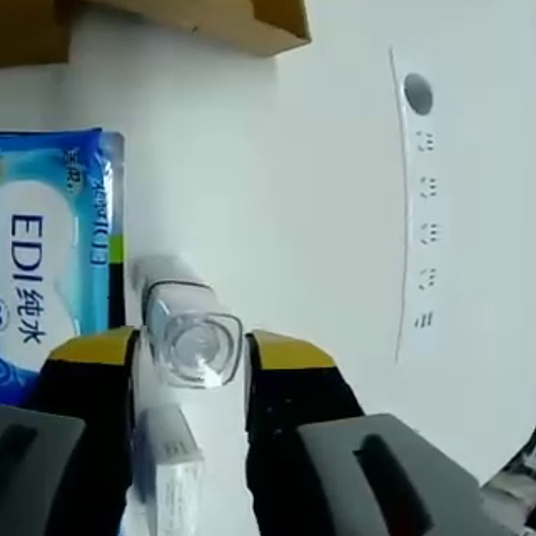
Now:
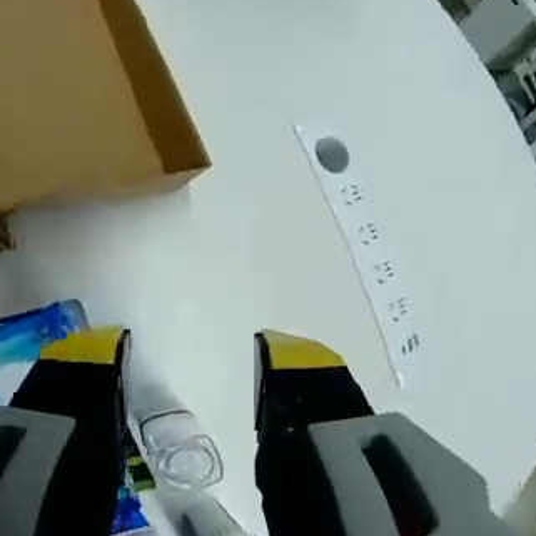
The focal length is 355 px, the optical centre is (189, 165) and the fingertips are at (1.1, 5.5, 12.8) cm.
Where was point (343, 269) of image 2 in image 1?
[392, 211]
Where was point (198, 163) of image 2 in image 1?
[297, 29]
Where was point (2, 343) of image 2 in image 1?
[19, 153]
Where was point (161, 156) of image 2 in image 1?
[255, 4]
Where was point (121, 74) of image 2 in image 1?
out of view
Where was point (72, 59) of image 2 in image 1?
out of view
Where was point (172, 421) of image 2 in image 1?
[189, 290]
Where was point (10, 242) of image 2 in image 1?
[66, 51]
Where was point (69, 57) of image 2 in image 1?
out of view
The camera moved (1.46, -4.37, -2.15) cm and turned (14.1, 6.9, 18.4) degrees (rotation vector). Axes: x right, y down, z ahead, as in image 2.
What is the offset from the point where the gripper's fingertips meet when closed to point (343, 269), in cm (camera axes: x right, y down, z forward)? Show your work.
In image 1: (392, 211)
Lens distortion: too large to triangulate
Depth: about 28.8 cm
Right of the camera: about 13.8 cm
Down from the camera: about 9.4 cm
Offset = (right, down, depth) - fingertips = (13.8, 9.4, 28.8) - (1.1, 5.5, 12.8) = (12.7, 3.9, 16.0) cm
Between the fingers? no
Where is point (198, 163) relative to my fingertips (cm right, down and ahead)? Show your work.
In image 1: (297, 29)
Lens distortion: too large to triangulate
Depth: about 25.6 cm
Right of the camera = (x - centre x) * depth / focal length = (198 - 189) * 25.6 / 355 = 0.6 cm
Down from the camera = (y - centre y) * depth / focal length = (163 - 165) * 25.6 / 355 = -0.1 cm
Offset = (right, down, depth) - fingertips = (0.6, -0.1, 25.6) - (1.1, 5.5, 12.8) = (-0.5, -5.6, 12.8) cm
Between the fingers? no
